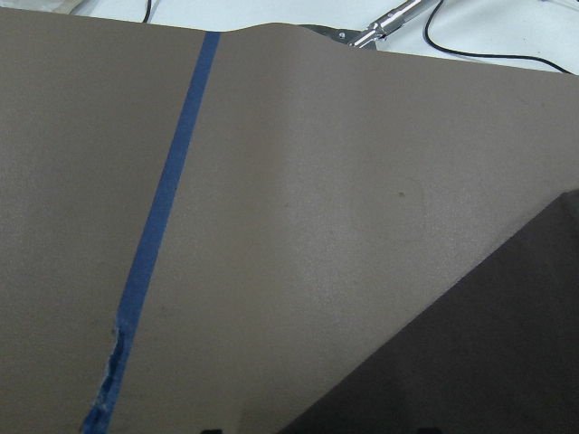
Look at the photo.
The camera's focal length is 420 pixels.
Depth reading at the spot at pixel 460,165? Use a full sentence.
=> The distance from the camera to the spot at pixel 460,165 is 0.237 m.
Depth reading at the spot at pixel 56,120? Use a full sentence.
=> The distance from the camera to the spot at pixel 56,120 is 0.234 m.
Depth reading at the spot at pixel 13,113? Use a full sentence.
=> The distance from the camera to the spot at pixel 13,113 is 0.235 m.
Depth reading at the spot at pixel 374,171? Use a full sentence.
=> The distance from the camera to the spot at pixel 374,171 is 0.231 m.
